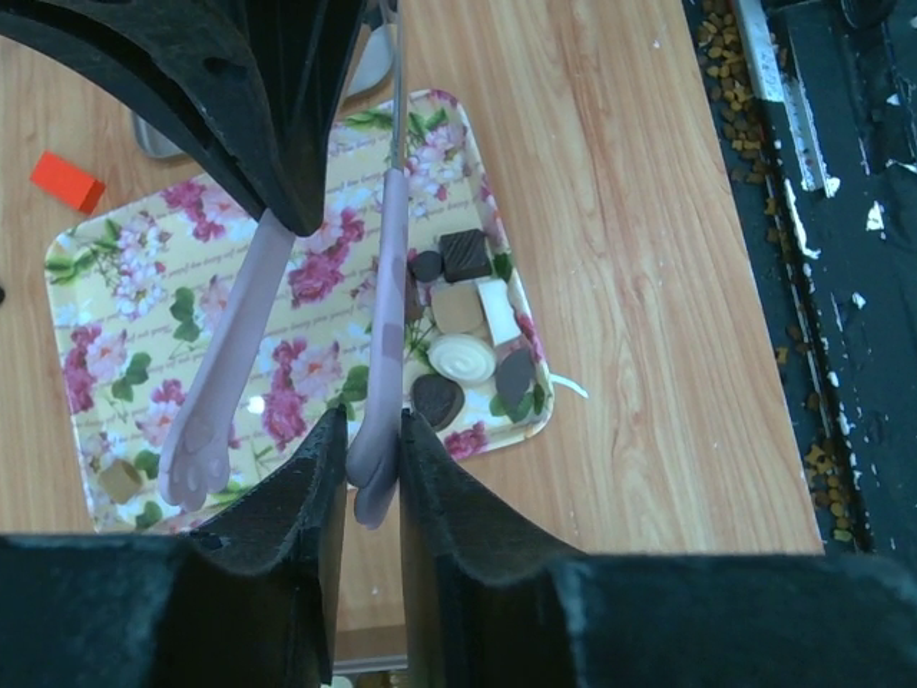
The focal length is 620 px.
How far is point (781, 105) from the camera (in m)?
0.34
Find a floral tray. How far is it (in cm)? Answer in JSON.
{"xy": [142, 265], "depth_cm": 41.5}
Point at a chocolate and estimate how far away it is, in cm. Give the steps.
Pixel: (437, 397)
Opposite edges: (418, 378), (455, 416)
Size in pixels = √((455 − 418)² + (416 − 378)²) = 53 px
Actual size ≈ 3.0 cm
Distance = focal length × actual size ÷ size in pixels = 620 × 3.0 ÷ 53 = 35.1 cm
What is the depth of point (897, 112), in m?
0.32
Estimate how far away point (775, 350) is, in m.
0.33
